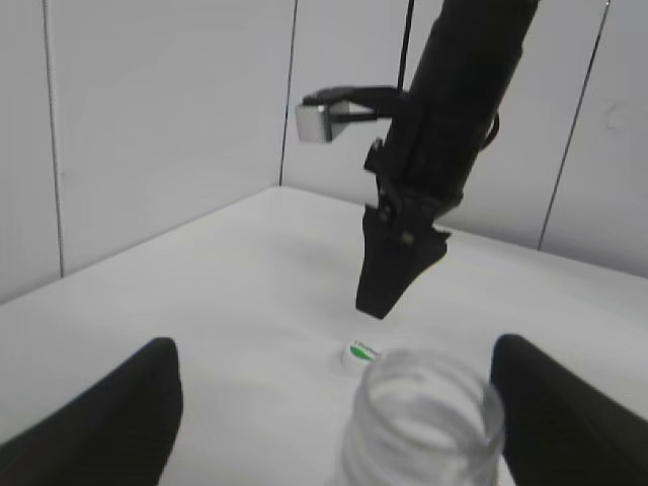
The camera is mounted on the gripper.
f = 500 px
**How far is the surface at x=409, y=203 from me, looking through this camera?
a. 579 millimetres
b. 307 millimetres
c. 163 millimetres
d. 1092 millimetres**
b

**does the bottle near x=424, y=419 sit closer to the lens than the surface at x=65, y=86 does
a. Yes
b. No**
a

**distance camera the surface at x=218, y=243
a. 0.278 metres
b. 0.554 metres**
b

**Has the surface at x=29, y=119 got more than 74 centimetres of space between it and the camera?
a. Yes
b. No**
b

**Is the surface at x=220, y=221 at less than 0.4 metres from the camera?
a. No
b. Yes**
a

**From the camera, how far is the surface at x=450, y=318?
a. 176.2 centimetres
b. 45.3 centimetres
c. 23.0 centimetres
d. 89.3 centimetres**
b

